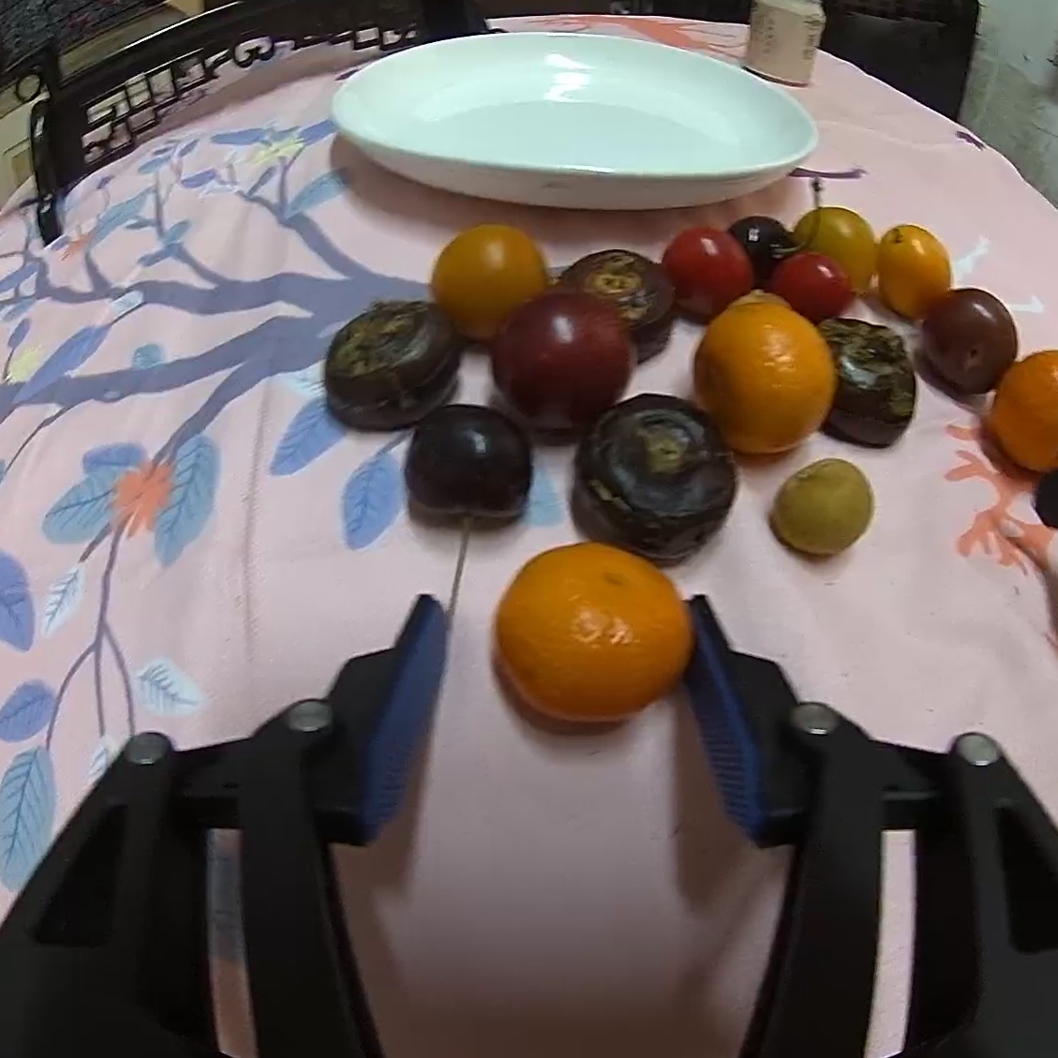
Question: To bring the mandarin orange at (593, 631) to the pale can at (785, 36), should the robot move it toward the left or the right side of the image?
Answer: right

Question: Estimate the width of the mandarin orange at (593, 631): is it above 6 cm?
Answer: no

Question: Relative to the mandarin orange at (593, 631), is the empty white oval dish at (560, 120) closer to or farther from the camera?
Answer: farther

